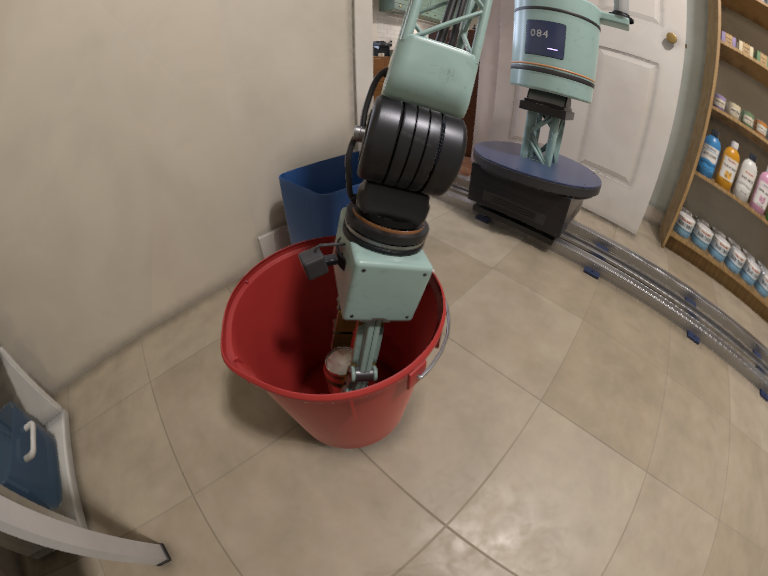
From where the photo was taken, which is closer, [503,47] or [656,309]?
[656,309]

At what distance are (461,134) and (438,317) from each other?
0.204m

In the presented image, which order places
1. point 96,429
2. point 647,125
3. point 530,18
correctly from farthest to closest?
point 647,125, point 530,18, point 96,429

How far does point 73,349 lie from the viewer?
457mm

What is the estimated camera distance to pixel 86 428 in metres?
0.386

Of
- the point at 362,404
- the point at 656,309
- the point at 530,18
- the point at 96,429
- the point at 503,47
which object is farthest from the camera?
the point at 503,47

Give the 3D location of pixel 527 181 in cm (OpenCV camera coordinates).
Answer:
(42.1, -31.2, 75.8)

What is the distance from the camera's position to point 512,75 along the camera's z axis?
0.717 m

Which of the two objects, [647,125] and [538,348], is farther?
[647,125]

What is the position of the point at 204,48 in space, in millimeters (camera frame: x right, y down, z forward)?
(-394, -526, 410)

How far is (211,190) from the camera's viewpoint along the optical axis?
0.616m

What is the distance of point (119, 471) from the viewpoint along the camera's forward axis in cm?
34.1

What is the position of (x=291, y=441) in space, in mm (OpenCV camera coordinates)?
(-163, 271, 456)

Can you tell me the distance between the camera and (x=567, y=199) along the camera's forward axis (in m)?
0.739

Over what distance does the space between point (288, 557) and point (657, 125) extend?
1733 mm

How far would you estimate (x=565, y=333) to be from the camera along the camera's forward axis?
63.2 centimetres

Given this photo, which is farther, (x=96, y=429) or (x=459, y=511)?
(x=96, y=429)

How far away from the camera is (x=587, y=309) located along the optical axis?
2.267 ft

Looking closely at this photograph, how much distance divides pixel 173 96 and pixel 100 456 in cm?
80.0

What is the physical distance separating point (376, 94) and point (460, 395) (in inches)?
142.77

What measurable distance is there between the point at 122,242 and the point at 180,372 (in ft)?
1.106

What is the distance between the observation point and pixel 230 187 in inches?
25.60

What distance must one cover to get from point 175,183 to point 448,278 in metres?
0.741
